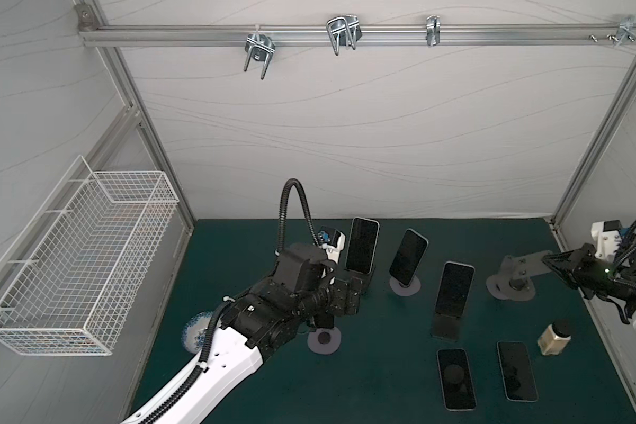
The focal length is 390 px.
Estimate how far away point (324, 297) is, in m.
0.63
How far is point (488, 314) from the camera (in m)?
1.08
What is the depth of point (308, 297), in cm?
56.6
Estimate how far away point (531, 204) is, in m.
1.23
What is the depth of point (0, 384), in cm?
60.9
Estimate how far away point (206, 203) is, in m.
1.19
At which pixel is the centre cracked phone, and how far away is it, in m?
(453, 362), 0.939 m
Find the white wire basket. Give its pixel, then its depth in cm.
(71, 284), 69.5 cm
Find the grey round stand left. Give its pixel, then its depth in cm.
(323, 340), 97.8 cm
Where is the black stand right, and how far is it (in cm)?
(440, 328), 101.1 cm
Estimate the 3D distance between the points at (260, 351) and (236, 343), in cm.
3.2
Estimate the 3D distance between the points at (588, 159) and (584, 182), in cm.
7.3
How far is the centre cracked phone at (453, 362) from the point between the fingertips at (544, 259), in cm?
32.8
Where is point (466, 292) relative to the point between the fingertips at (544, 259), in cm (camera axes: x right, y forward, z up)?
-12.4, 13.4, -8.1
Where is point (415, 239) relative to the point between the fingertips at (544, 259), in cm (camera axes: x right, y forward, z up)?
-24.0, 17.6, 4.8
